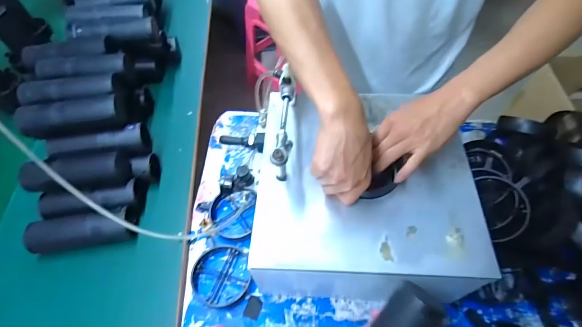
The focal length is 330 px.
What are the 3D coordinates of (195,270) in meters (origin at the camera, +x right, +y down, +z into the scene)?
(-0.160, 0.179, 0.551)

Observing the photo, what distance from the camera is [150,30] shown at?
0.707m

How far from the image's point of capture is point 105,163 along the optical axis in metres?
0.584

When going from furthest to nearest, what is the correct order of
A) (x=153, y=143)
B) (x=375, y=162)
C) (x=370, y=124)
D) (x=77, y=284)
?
(x=153, y=143)
(x=77, y=284)
(x=370, y=124)
(x=375, y=162)

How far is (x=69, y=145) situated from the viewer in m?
0.568

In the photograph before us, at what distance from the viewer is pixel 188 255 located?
58.4 cm

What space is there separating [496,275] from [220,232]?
16.76 inches

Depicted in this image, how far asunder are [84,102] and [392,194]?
1.739ft

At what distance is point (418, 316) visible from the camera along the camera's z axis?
33.8cm

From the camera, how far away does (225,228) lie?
60.6 cm

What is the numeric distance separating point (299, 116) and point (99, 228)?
0.378m

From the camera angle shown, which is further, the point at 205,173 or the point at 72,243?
the point at 205,173

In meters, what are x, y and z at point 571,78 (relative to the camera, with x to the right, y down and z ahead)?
(0.721, -0.218, 0.848)

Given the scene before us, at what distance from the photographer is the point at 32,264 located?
0.557 meters

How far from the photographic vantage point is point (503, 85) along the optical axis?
42.8cm

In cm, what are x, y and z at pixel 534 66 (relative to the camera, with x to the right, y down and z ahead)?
(31.7, -12.6, 43.0)

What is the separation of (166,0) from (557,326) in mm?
1239

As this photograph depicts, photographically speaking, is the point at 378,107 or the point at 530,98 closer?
the point at 378,107

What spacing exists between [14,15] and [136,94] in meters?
0.390

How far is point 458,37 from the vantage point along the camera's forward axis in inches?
24.33

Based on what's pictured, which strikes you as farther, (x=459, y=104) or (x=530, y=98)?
(x=530, y=98)

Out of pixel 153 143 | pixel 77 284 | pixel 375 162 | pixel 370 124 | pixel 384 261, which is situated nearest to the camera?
pixel 384 261

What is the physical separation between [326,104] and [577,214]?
0.393 metres
